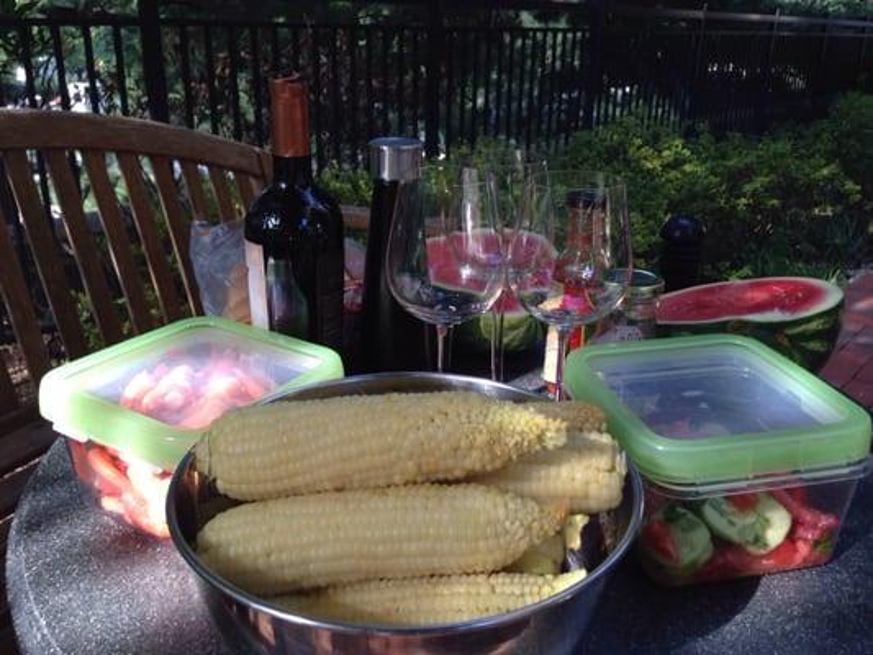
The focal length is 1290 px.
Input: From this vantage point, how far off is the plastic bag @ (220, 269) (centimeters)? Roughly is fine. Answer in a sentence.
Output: Looking through the camera, the plastic bag @ (220, 269) is about 123 centimetres away.
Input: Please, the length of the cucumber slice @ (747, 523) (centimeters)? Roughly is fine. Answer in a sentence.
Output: The longest measurement of the cucumber slice @ (747, 523) is around 6 centimetres.
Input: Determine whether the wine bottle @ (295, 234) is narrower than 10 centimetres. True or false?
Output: true
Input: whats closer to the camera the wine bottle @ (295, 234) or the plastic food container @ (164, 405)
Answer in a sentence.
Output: Of the plastic food container @ (164, 405) and the wine bottle @ (295, 234), the one nearer the lens is the plastic food container.
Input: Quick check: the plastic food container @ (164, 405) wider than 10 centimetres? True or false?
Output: true
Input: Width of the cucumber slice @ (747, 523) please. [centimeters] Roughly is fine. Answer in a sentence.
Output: The physical width of the cucumber slice @ (747, 523) comes out to 4 centimetres.
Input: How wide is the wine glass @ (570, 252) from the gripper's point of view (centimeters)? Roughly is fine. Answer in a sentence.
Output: From the image, the width of the wine glass @ (570, 252) is estimated at 10 centimetres.
